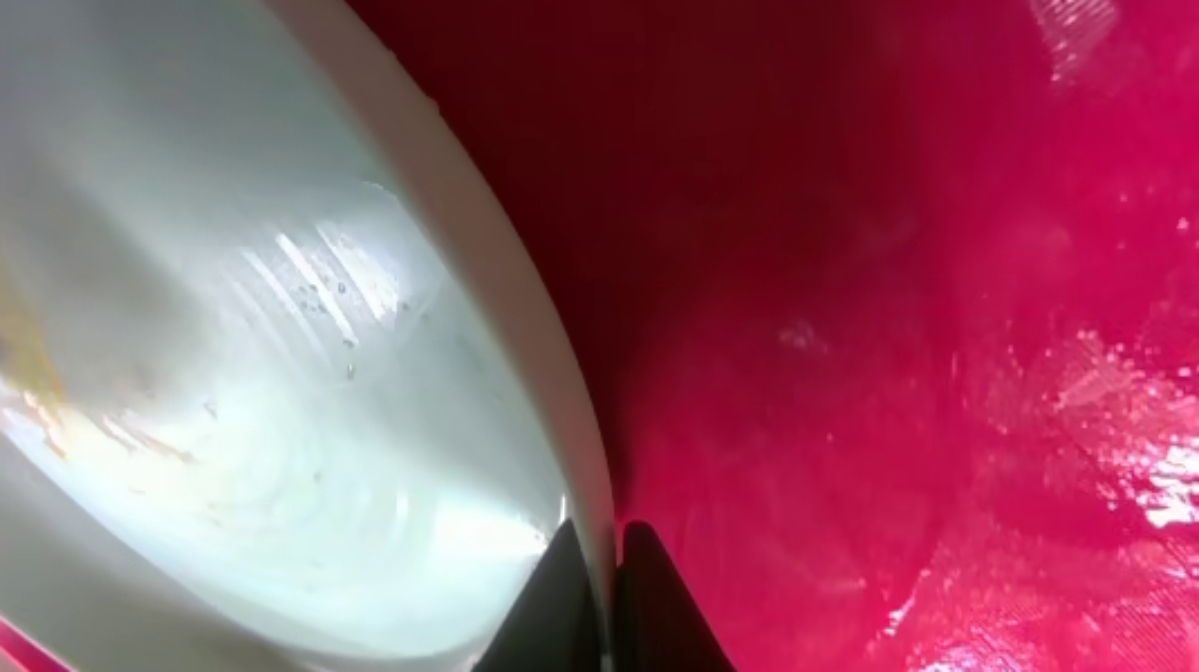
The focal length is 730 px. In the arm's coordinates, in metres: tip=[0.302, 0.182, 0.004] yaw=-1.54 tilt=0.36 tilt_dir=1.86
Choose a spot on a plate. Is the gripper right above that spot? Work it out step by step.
Plate: pixel (231, 337)
Going straight down, the gripper lands at: (633, 492)
Offset right in the image ≈ -0.069 m
Offset up in the image ≈ 0.011 m
Image right, in the arm's axes = (cos(yaw), sin(yaw)) = (cos(-1.54), sin(-1.54)) = (0.031, -1.000)
Image up, in the arm's axes = (-sin(yaw), cos(yaw)) = (1.000, 0.031)
Move = offset right * image right + offset up * image up = -0.069 * (0.031, -1.000) + 0.011 * (1.000, 0.031) = (0.009, 0.069) m
Target = tip + move = (0.302, 0.182) + (0.009, 0.069) = (0.311, 0.251) m
Distance to move = sqrt(0.009^2 + 0.069^2) = 0.070 m
Lined up (within 0.02 m)? 0.070 >= 0.02, so no
